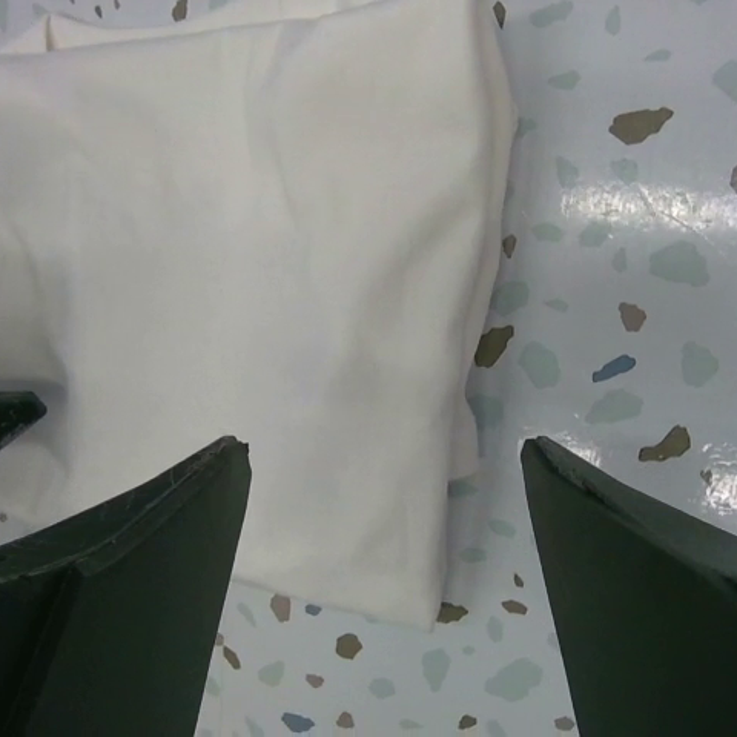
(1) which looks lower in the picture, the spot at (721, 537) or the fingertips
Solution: The spot at (721, 537)
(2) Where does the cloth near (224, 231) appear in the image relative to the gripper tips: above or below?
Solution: Above
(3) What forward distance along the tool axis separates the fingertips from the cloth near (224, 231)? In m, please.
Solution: 0.128 metres
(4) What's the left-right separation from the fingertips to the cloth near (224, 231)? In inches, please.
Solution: Left 2.7 inches
